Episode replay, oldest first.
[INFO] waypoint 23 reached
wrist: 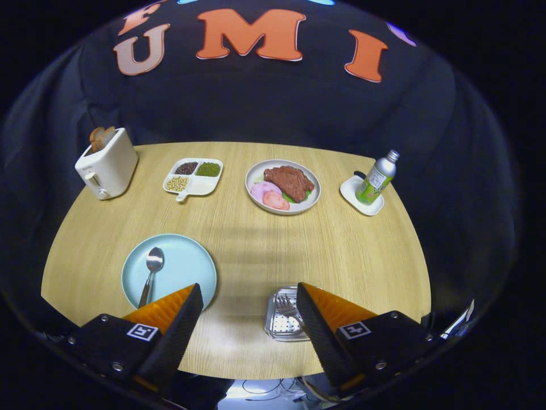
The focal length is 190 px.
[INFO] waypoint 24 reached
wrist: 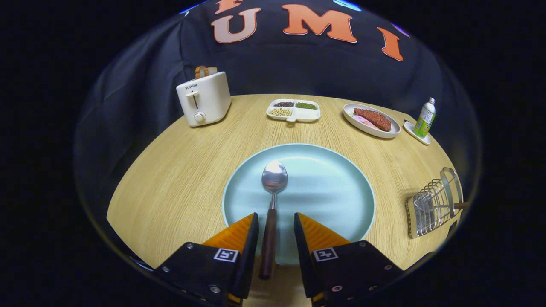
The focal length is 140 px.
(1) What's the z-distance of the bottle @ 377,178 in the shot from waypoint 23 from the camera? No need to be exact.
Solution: That's 399 mm.
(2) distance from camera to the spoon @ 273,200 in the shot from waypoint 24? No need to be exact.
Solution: 173 mm or so.
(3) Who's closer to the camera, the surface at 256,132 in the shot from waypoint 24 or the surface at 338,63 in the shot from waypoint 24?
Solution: The surface at 256,132 in the shot from waypoint 24, by the look of it.
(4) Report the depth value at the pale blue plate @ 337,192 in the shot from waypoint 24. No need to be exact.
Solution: 185 mm.
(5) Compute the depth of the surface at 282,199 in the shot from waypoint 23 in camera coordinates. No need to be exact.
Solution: I'd say 449 mm.
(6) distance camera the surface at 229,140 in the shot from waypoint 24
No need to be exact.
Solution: I'd say 307 mm.
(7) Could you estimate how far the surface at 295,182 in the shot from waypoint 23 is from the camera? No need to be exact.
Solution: The surface at 295,182 in the shot from waypoint 23 sits about 466 mm away.
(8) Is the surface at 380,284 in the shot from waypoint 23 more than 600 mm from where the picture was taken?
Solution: no
